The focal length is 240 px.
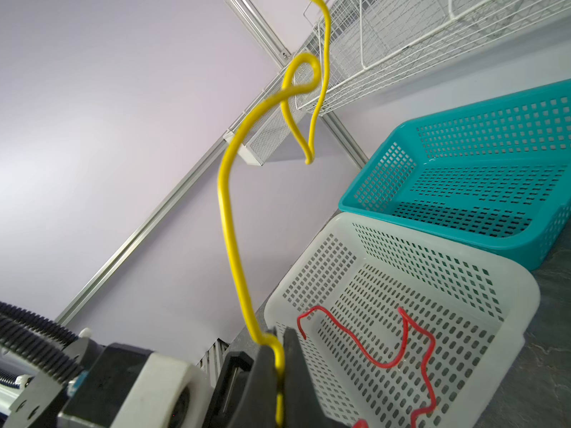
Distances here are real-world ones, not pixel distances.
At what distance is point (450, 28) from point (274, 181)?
0.56 m

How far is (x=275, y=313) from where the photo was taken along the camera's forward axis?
19.25 inches

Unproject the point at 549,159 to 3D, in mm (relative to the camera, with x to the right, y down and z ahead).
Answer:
(412, -81, 385)

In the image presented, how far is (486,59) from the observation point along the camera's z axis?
0.37m

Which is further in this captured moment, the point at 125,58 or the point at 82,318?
the point at 82,318

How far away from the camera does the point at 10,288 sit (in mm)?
560

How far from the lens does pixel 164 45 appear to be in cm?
59.3

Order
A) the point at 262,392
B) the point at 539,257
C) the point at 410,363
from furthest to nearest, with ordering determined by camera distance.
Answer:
the point at 410,363, the point at 539,257, the point at 262,392

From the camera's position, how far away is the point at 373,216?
436 mm

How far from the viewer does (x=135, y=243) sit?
2.034 feet

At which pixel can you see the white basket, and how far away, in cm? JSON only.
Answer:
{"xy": [302, 266], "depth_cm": 51.6}

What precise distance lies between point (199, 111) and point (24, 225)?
490mm

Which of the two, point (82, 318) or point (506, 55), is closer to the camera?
point (506, 55)

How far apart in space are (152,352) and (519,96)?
1.773 feet

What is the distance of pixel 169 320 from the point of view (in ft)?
2.29

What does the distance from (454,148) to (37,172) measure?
940mm

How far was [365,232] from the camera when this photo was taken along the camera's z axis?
1.536 feet

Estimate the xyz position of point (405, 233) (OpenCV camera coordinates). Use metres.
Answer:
(0.177, 0.027, 0.362)

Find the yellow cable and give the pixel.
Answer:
(228, 229)
